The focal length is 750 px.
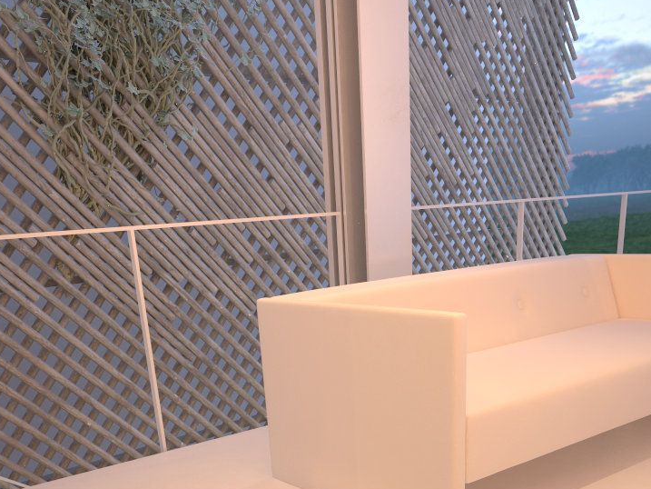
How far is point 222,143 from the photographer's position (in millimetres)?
3623

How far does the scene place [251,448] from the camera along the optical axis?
166 cm

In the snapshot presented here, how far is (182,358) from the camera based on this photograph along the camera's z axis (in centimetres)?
340

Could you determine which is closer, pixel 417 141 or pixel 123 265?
pixel 123 265

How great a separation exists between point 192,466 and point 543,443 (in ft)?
2.47

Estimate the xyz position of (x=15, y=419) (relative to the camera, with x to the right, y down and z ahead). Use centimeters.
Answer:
(-120, 64, 285)

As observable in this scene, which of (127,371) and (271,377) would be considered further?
(127,371)

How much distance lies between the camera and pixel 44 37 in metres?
3.06

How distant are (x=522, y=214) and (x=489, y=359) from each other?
1.13 metres

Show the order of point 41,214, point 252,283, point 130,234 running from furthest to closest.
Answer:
point 252,283 > point 41,214 > point 130,234

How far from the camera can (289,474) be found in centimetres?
140

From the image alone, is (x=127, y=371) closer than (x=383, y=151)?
No

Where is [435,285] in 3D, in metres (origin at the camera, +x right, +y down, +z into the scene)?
(0.22, 0.08, 1.57)

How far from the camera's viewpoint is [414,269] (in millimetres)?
4563

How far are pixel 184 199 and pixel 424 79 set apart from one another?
1.73 m

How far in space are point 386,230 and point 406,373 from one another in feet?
2.89

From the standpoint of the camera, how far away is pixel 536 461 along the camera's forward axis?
4.77 feet

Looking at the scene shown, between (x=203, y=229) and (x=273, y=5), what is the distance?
7.70 feet

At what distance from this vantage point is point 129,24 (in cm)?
328

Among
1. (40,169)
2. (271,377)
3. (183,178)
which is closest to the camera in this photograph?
(271,377)

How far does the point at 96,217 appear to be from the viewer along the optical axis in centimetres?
317

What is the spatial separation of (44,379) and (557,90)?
3852 mm

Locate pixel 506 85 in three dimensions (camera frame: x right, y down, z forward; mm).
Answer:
(1093, -884, 5176)
